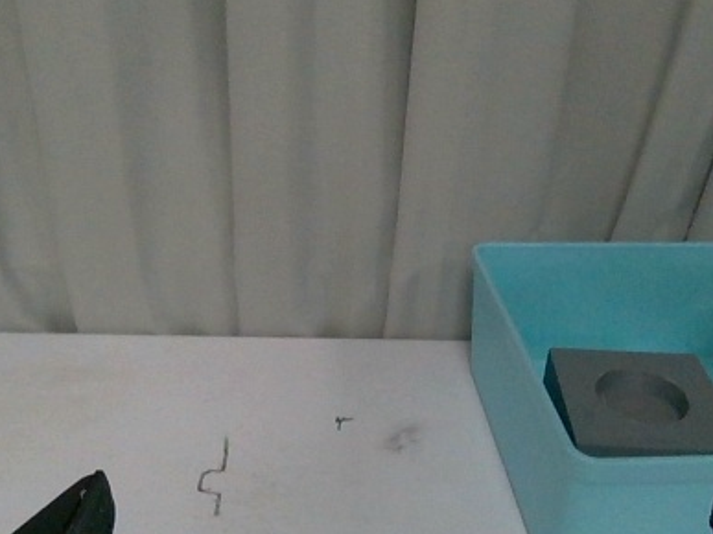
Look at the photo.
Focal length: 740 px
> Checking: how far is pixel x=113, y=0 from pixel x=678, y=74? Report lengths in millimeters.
A straight line from pixel x=113, y=0 to pixel x=678, y=74 would be 360mm long.
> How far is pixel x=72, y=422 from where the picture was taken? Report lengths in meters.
Pixel x=72, y=422 is at a depth of 0.495m.
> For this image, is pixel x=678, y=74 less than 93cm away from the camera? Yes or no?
Yes
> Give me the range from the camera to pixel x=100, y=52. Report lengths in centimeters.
The distance between the lens and pixel x=100, y=52 is 46.3cm.
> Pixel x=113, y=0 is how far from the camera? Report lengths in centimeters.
From where the picture was taken, pixel x=113, y=0 is about 45.1cm away.
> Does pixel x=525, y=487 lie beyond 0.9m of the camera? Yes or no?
No
